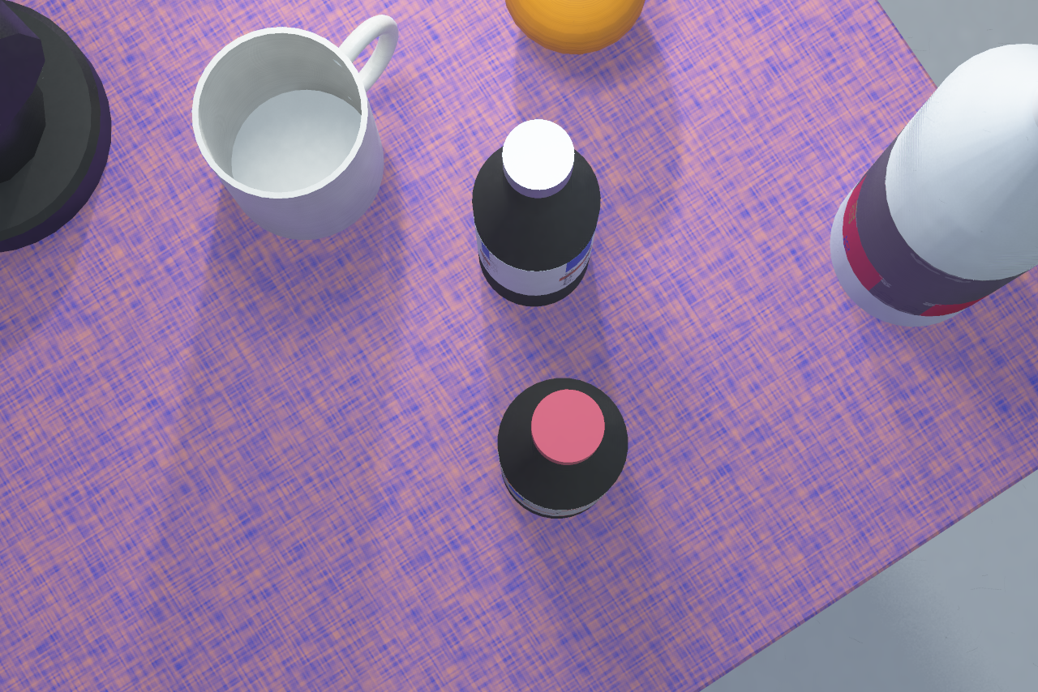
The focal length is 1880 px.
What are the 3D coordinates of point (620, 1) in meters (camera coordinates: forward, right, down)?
(0.967, 0.052, -0.178)

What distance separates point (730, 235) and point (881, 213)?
0.150 meters

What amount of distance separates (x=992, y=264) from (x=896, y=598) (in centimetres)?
87.1

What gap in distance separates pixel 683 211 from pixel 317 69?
210 mm

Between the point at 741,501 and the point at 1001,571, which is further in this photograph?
the point at 1001,571

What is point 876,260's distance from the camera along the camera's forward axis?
91.8 cm

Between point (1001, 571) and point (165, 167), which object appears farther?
point (1001, 571)

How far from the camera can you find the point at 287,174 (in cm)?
101.3

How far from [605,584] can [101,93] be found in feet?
1.227

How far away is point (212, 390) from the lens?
1.002 meters

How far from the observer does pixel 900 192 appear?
0.829 meters

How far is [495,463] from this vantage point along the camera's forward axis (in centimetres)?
99.7

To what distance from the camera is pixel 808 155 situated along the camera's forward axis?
40.08 inches

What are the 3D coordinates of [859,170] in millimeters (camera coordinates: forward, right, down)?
(1017, 184, -95)

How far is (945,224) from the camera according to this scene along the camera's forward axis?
0.791 m

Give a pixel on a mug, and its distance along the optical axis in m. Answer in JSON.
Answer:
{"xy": [295, 126], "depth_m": 1.016}

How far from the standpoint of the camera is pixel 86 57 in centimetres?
100.8
